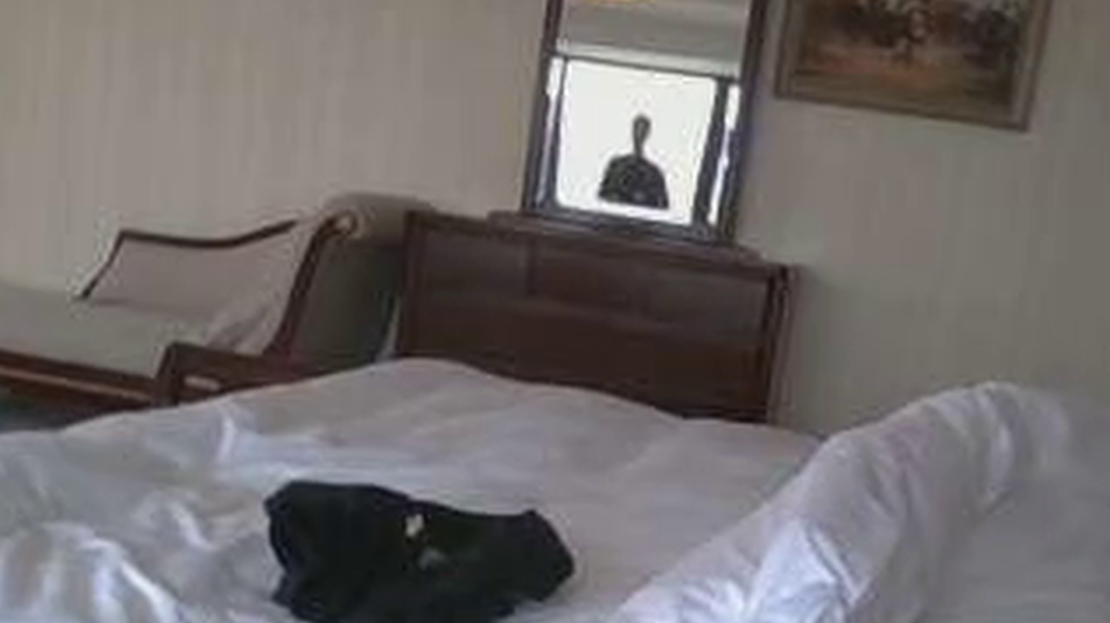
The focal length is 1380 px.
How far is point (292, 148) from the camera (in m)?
4.530
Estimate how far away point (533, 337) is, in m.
4.038
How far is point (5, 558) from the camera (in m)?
1.156
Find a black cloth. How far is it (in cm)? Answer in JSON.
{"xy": [386, 572], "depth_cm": 121.9}
